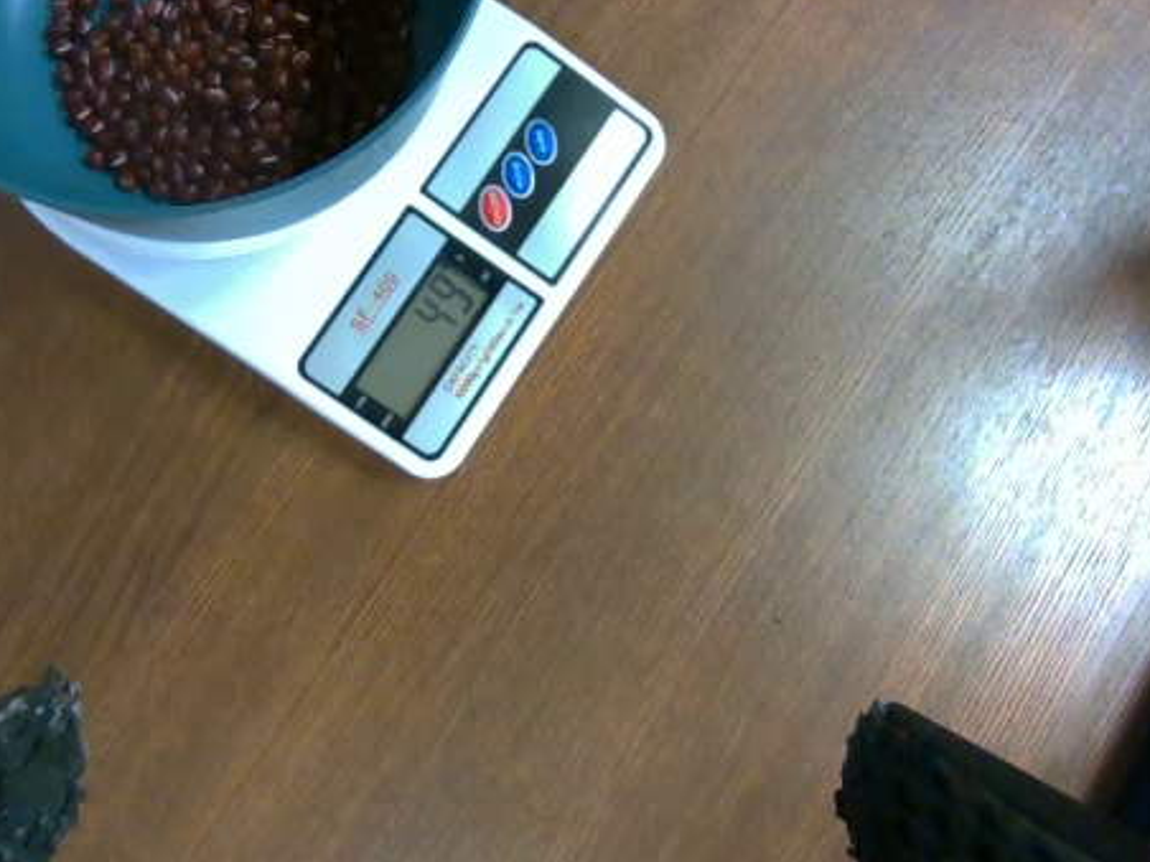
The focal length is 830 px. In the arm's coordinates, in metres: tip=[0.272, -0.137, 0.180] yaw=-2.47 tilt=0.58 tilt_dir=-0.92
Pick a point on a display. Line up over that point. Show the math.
Display: at (443, 308)
Spot straight below the gripper: (464, 616)
Gap right in the image ≈ -0.009 m
Gap up in the image ≈ 0.103 m
Image right, in the arm's axes = (cos(yaw), sin(yaw)) = (cos(-2.47), sin(-2.47)) = (-0.783, -0.622)
Image up, in the arm's axes = (-sin(yaw), cos(yaw)) = (0.622, -0.783)
Move = gap right * image right + gap up * image up = -0.009 * (-0.783, -0.622) + 0.103 * (0.622, -0.783) = (0.071, -0.075) m
Target = tip + move = (0.272, -0.137) + (0.071, -0.075) = (0.343, -0.212) m
Distance to move = sqrt(0.071^2 + (-0.075)^2) = 0.103 m
Lined up to begin with (within 0.02 m)? 0.103 >= 0.02, so no
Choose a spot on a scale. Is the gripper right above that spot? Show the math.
Scale: at (393, 308)
Spot straight below the gripper: (464, 616)
Gap right in the image ≈ -0.026 m
Gap up in the image ≈ 0.102 m
Image right, in the arm's axes = (cos(yaw), sin(yaw)) = (cos(-2.47), sin(-2.47)) = (-0.783, -0.622)
Image up, in the arm's axes = (-sin(yaw), cos(yaw)) = (0.622, -0.783)
Move = gap right * image right + gap up * image up = -0.026 * (-0.783, -0.622) + 0.102 * (0.622, -0.783) = (0.084, -0.064) m
Target = tip + move = (0.272, -0.137) + (0.084, -0.064) = (0.356, -0.201) m
Distance to move = sqrt(0.084^2 + (-0.064)^2) = 0.106 m
Lined up (within 0.02 m)? 0.106 >= 0.02, so no
